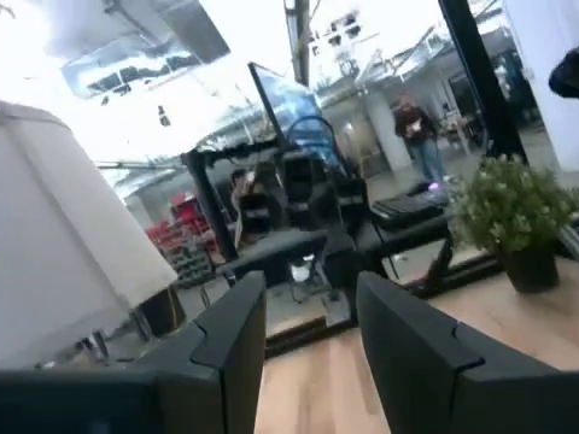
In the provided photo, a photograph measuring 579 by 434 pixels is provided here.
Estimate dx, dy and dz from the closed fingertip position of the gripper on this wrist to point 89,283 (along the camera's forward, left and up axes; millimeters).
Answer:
(195, 166, -33)

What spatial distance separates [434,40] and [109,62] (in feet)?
12.705

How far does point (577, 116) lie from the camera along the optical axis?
324.1cm

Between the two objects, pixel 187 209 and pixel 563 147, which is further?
pixel 187 209

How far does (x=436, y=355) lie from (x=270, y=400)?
65.2cm

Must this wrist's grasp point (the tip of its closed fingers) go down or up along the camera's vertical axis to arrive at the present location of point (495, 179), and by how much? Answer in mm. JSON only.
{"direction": "up", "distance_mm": 79}

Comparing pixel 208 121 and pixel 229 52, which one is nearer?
pixel 229 52

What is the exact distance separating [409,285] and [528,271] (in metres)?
0.241

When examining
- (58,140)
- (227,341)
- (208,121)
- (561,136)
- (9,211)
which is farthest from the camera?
(208,121)

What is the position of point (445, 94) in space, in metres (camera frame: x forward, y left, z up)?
(4.867, -1.920, 1.508)

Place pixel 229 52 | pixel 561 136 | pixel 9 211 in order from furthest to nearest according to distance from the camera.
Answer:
pixel 229 52 → pixel 561 136 → pixel 9 211

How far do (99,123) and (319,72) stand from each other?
2834 millimetres

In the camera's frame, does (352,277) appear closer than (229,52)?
Yes

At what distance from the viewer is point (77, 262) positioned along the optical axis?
1.000 ft

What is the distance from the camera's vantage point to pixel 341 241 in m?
0.777

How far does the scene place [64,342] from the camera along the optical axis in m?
0.287

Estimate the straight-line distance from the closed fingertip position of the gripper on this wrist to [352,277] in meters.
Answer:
0.702

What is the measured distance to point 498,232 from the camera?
23.62 inches

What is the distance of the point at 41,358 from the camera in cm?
27.8

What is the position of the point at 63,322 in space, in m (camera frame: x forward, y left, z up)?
(0.290, 0.173, -0.081)

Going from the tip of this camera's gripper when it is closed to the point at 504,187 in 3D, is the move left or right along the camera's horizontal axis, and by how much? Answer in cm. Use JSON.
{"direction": "right", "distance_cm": 31.8}

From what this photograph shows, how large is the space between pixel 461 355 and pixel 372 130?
17.197ft

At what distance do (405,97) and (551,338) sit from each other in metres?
4.895

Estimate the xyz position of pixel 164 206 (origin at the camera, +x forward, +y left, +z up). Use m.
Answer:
(5.061, 1.636, 0.133)

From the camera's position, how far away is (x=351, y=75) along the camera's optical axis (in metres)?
4.997

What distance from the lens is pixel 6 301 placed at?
0.894ft

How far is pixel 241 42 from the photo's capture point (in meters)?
4.561
